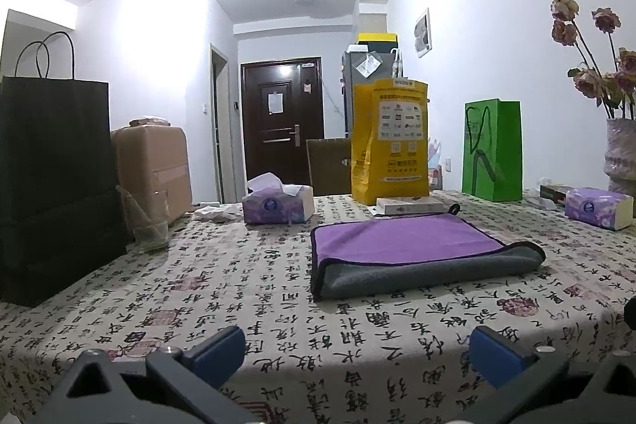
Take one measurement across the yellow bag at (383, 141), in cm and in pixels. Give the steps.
Real span: about 19.5 cm
Endpoints: (351, 141), (427, 141)
Span in the image = 427 - 351 = 76 px
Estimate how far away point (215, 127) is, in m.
3.83
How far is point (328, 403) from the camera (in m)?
0.27
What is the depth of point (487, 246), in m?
0.50
